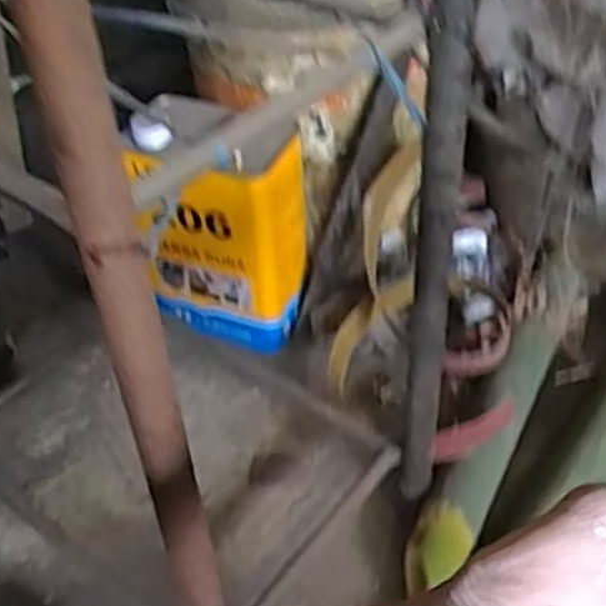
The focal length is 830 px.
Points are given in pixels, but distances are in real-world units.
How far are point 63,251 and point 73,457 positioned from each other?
0.995 feet

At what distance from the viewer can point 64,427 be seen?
2.877ft

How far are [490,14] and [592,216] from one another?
244 millimetres

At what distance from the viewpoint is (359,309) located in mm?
842

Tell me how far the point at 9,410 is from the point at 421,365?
480 mm

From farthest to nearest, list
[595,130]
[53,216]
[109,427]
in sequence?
[109,427] > [595,130] > [53,216]

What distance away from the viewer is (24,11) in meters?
0.25

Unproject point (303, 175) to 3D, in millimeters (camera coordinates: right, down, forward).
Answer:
(0, -136, 879)

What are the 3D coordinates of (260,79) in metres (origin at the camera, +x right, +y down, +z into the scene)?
(-0.043, -0.226, 0.827)

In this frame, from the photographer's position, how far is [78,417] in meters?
0.89

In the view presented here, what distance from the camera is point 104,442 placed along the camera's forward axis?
0.85 metres

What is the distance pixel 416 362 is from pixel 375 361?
283 mm

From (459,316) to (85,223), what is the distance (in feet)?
2.24

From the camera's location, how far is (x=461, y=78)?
1.559 ft

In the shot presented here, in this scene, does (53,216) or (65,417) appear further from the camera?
(65,417)

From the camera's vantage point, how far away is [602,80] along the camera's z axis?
810 mm

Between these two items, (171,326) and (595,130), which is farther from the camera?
(171,326)

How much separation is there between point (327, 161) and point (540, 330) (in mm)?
285

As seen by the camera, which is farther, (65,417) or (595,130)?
(65,417)

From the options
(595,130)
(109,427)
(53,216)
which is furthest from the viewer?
(109,427)

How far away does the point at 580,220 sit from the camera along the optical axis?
90.6 centimetres

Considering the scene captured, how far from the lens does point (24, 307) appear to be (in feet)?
3.34

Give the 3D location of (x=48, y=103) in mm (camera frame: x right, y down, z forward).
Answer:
(-85, -67, 273)
